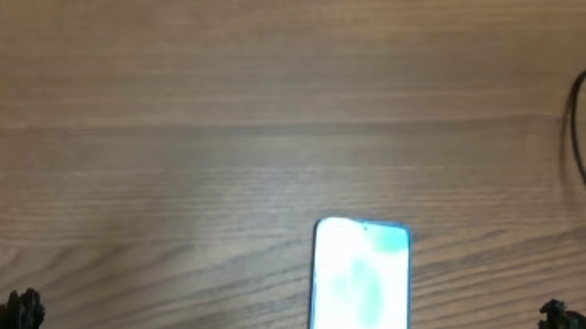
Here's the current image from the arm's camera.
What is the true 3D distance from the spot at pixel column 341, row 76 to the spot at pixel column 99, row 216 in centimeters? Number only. 22.3
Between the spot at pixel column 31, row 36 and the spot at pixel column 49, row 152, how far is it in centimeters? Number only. 9.5
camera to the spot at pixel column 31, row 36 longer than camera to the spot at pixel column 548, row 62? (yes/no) no
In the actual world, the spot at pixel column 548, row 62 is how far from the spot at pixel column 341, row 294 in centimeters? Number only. 29.5
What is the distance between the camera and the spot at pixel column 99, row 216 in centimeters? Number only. 38.6
